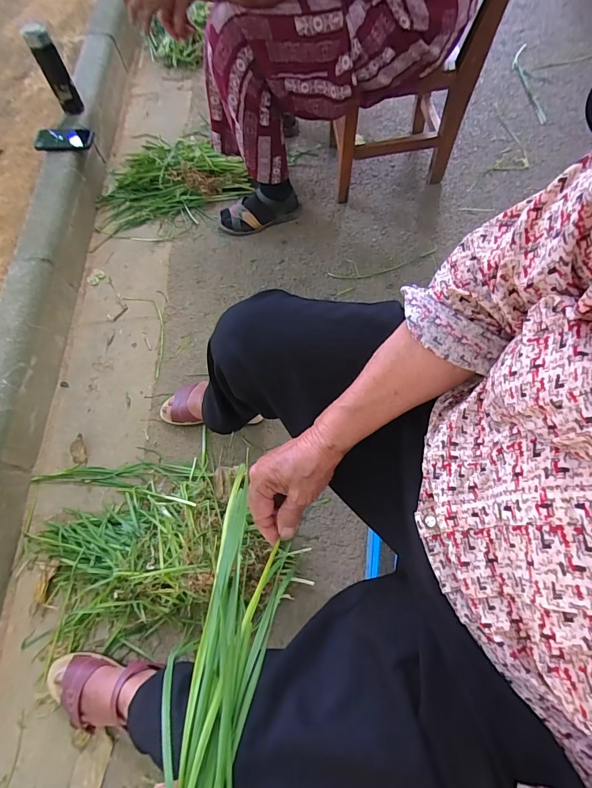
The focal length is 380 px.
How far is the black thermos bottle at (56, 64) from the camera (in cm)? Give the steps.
Edges: (29, 23), (75, 115)
Physical size ≈ 29.0 cm
Size in pixels = √((75 − 29)² + (115 − 23)²) = 103 px
Distance = focal length × physical size / size in pixels = 380 × 29.0 / 103 = 107.0 cm
